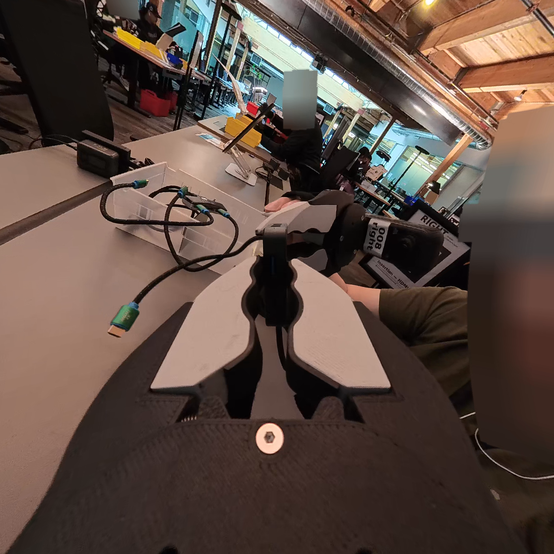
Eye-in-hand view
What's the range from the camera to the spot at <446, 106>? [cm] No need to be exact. Approx. 497 centimetres.
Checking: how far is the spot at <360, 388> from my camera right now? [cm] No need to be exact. Approx. 6 centimetres.
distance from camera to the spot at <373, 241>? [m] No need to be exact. Approx. 0.27 metres.
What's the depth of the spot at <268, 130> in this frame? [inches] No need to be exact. Approx. 92 inches.
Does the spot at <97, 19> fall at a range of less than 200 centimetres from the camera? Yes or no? No.
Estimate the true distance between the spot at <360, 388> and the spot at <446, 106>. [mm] Approx. 7112 millimetres.
